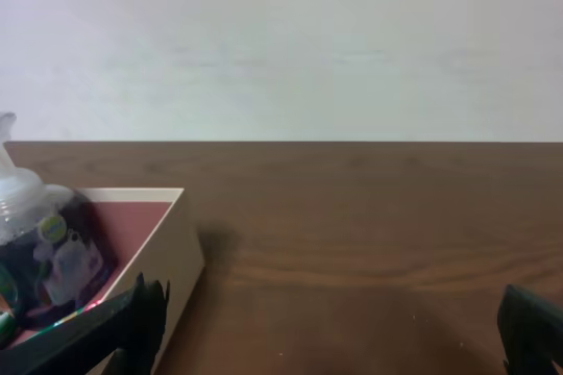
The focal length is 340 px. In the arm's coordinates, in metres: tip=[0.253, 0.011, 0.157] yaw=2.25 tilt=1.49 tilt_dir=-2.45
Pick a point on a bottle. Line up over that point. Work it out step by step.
Bottle: pixel (56, 254)
Going straight down, the gripper lands: below the picture
Gap right in the picture ≈ -0.232 m
Gap up in the picture ≈ 0.144 m
Picture right, in the arm's axes = (cos(yaw), sin(yaw)) = (cos(2.25), sin(2.25)) = (-0.628, 0.778)
Picture up, in the arm's axes = (-sin(yaw), cos(yaw)) = (-0.778, -0.628)
Move = gap right × picture right + gap up × picture up = -0.232 × (-0.628, 0.778) + 0.144 × (-0.778, -0.628) = (0.034, -0.271) m
Goal = tip + move = (0.253, 0.011) + (0.034, -0.271) = (0.287, -0.260) m
Length of the move = √(0.034² + (-0.271)²) = 0.273 m
Lined up to begin with (within 0.02 m)? 0.273 ≥ 0.02, so no
